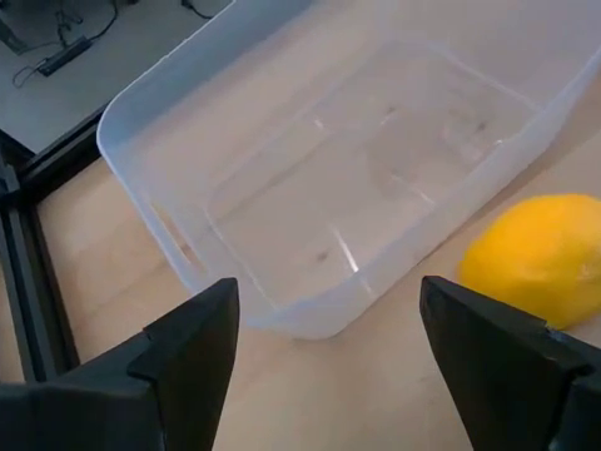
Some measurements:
Is the yellow lemon less than 200 mm from the gripper's fingertips? (yes/no)
=> Yes.
